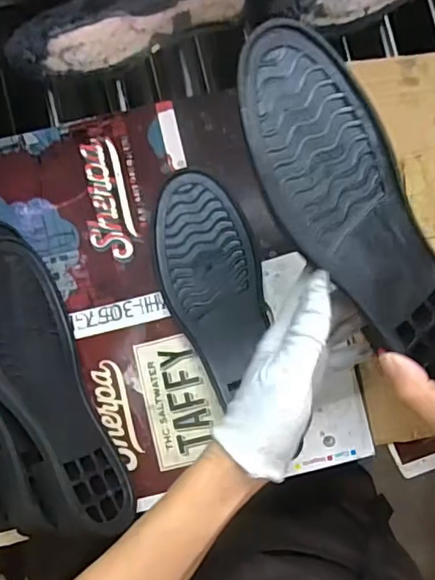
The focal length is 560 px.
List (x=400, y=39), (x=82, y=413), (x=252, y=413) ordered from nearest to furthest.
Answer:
(x=252, y=413), (x=82, y=413), (x=400, y=39)

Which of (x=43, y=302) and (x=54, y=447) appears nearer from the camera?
(x=54, y=447)

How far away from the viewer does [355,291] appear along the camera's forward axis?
1.095 ft

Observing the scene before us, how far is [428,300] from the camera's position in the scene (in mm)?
343

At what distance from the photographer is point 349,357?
1.246ft

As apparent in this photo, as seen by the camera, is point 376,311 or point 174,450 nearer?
point 376,311

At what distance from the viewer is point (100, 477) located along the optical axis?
406 millimetres

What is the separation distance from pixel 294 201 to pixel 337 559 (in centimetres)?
28.4

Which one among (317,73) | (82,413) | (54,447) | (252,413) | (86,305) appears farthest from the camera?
(86,305)

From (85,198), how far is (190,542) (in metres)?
0.310

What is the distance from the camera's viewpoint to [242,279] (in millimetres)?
460

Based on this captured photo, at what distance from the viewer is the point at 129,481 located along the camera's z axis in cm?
42.4

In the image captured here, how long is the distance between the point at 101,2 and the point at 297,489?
453 mm

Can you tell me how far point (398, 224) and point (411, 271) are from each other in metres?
0.029

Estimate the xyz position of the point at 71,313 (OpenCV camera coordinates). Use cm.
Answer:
(-11.9, 2.4, 47.7)

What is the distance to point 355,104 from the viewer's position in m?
0.343

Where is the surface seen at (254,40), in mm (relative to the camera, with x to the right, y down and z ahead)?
(22, -129, 327)

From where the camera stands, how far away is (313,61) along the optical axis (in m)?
0.338

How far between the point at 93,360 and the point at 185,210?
0.474 ft

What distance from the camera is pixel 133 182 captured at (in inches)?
19.86

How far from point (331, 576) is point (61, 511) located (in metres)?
0.204

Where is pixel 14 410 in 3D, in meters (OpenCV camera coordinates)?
(-0.138, 0.085, 0.386)
